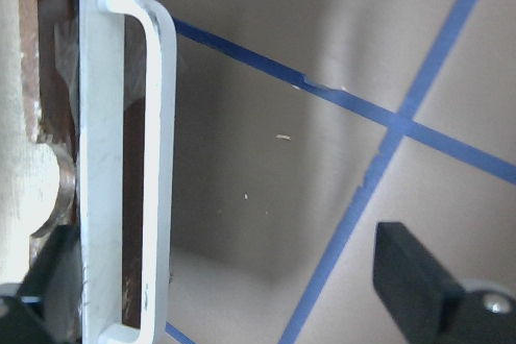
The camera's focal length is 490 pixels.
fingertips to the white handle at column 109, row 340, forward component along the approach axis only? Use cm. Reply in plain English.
Around 4.8 centimeters forward.
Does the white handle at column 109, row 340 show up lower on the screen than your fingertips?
Yes.
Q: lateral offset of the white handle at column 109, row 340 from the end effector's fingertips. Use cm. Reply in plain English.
5.0 centimeters left, roughly.
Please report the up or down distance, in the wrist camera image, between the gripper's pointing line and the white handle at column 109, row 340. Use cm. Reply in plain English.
Approximately 7.6 centimeters down.
